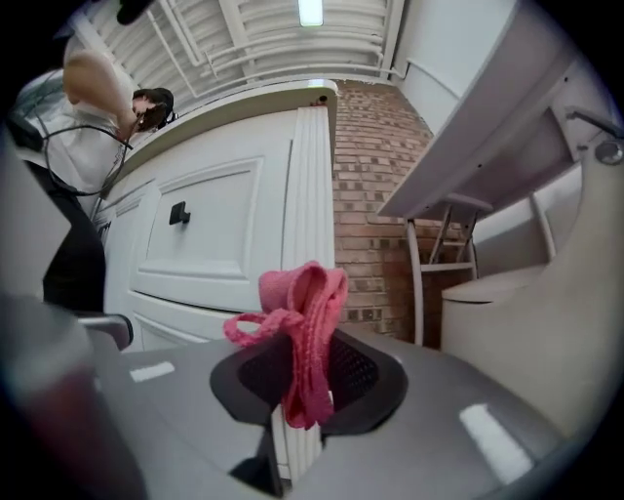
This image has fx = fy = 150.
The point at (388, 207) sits 51 cm from the camera.
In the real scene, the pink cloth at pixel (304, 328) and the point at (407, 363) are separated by 6 cm, point to point.
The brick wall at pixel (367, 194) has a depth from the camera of 69 cm.
